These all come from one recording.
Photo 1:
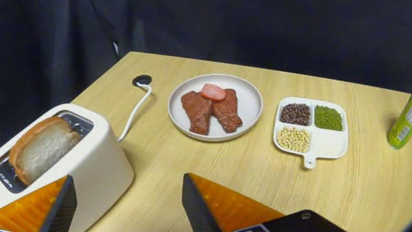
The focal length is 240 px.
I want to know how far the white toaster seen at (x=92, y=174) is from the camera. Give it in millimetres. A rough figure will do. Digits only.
268
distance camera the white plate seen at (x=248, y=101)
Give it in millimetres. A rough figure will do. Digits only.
536
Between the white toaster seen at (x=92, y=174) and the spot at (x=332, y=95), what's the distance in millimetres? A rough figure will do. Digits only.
549
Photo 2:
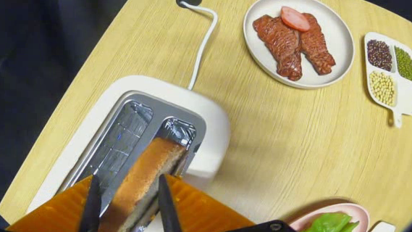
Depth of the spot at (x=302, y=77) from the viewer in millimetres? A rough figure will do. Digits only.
368
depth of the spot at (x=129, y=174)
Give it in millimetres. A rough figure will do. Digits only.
132
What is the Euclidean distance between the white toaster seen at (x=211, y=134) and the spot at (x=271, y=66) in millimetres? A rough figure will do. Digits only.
245
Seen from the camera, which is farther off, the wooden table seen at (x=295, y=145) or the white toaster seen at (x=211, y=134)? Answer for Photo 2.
wooden table
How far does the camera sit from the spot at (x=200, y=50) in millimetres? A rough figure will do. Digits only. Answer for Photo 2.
392
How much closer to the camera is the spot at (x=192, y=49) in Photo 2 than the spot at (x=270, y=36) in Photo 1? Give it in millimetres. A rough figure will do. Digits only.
254
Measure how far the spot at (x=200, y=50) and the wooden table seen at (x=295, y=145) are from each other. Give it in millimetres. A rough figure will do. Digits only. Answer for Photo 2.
236
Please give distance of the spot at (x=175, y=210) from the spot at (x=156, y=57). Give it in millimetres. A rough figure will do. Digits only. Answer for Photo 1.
566
